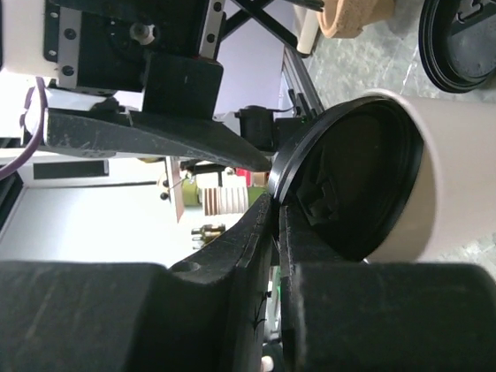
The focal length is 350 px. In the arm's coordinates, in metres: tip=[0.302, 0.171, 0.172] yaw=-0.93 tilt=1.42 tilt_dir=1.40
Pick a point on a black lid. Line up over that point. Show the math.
Black lid: at (474, 9)
Where the gripper would land: (430, 194)
Offset right in the image: about -0.073 m, after correcting for the viewing angle (in raw pixels, the point is right of the landing spot)
Offset up in the image: about 0.114 m
Image right, in the arm's axes = (cos(yaw), sin(yaw)) = (cos(-0.93), sin(-0.93)) = (0.598, -0.802)
Image up, in the arm's axes = (-sin(yaw), cos(yaw)) = (0.802, 0.598)
Move = offset right * image right + offset up * image up = -0.073 * (0.598, -0.802) + 0.114 * (0.802, 0.598) = (0.048, 0.127) m
Target = tip + move = (0.302, 0.171) + (0.048, 0.127) = (0.350, 0.298) m
Distance to move = sqrt(0.048^2 + 0.127^2) = 0.136 m
Already lined up (within 0.02 m)? 0.136 >= 0.02, so no
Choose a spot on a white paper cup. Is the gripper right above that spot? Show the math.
White paper cup: at (492, 170)
Where the gripper would land: (430, 194)
Offset right in the image: about 0.015 m
Offset up in the image: about 0.012 m
Image right, in the arm's axes = (cos(yaw), sin(yaw)) = (cos(-0.93), sin(-0.93)) = (0.598, -0.802)
Image up, in the arm's axes = (-sin(yaw), cos(yaw)) = (0.802, 0.598)
Move = offset right * image right + offset up * image up = 0.015 * (0.598, -0.802) + 0.012 * (0.802, 0.598) = (0.019, -0.005) m
Target = tip + move = (0.302, 0.171) + (0.019, -0.005) = (0.321, 0.166) m
Distance to move = sqrt(0.019^2 + (-0.005)^2) = 0.01965 m
Lined up (within 0.02 m)? 0.01965 < 0.02, so yes
